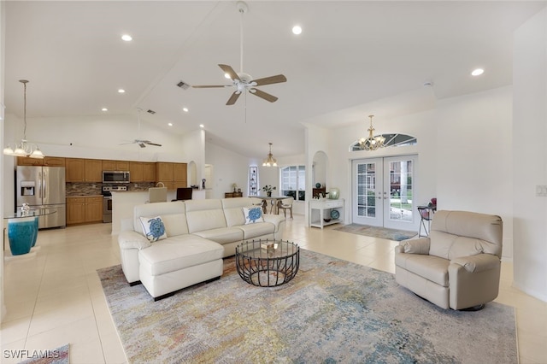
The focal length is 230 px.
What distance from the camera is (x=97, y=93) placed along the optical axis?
17.8ft

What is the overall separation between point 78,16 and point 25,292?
11.0 ft

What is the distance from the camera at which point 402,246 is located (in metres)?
2.92

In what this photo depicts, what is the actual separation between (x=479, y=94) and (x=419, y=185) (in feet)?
7.40

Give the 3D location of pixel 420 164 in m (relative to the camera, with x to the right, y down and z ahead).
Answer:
(3.55, -0.42, 5.55)

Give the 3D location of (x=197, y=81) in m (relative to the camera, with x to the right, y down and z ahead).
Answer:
(-1.66, -2.21, 5.05)

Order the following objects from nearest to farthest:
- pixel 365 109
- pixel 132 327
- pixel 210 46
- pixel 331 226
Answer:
pixel 132 327
pixel 210 46
pixel 365 109
pixel 331 226

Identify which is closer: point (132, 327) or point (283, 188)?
point (132, 327)

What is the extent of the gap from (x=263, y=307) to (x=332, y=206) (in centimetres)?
460

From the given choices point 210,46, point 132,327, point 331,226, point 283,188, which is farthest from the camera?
point 283,188

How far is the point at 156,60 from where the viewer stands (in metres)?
4.16

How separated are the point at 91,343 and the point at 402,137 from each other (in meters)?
6.77

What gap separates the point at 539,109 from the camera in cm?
262

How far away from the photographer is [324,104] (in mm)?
5219

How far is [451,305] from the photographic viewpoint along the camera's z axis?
227 centimetres

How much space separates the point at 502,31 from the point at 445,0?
99 centimetres

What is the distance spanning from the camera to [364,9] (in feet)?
8.59

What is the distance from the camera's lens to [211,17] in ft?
10.2

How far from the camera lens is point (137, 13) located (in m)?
2.79

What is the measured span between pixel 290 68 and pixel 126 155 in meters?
6.74

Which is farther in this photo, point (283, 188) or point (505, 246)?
point (283, 188)

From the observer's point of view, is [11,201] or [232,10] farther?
[11,201]

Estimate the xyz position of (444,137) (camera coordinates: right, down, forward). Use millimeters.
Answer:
(3317, -873, 4477)
